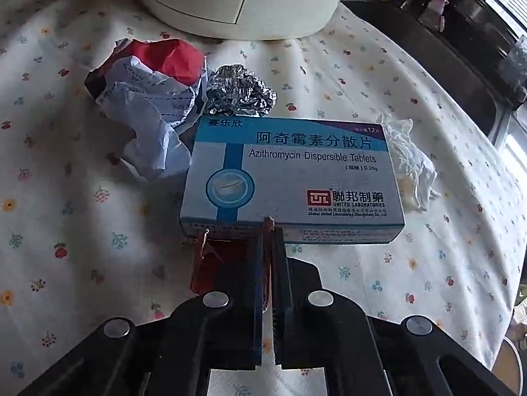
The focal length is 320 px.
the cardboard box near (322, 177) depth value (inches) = 5.8
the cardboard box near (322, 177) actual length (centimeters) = 10.0
